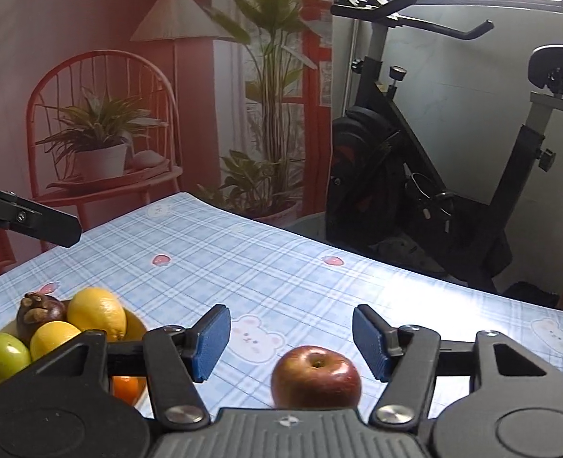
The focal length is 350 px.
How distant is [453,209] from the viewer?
85.7 cm

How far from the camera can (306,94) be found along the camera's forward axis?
1052mm

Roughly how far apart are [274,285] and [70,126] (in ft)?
2.29

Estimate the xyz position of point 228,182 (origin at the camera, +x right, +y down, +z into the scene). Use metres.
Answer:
(-0.157, -0.136, 1.046)

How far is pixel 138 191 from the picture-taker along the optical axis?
0.91 meters

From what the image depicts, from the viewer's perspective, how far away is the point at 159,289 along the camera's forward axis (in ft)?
1.31

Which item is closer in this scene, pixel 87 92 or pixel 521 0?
pixel 87 92

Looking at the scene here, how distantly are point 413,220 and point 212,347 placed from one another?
42.20 inches

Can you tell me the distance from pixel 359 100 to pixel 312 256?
848 millimetres

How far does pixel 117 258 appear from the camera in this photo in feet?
1.51

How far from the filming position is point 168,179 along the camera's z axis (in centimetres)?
94.9

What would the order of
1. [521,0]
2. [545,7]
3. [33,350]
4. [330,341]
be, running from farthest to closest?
[521,0], [545,7], [330,341], [33,350]

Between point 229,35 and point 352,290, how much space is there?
79.0 cm

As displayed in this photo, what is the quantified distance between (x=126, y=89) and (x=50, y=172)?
0.943 feet

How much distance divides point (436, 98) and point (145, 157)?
100.6 centimetres

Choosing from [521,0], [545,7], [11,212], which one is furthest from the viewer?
[521,0]

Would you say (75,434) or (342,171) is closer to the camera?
(75,434)

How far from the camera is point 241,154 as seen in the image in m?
1.03

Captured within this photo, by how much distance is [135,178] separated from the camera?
0.90 metres

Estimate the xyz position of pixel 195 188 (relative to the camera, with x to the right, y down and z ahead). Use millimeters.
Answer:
(-245, -114, 1005)

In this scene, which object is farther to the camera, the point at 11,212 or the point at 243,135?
the point at 243,135

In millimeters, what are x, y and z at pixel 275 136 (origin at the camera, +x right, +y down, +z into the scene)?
(-20, -278, 1061)

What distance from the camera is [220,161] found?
100.9 centimetres
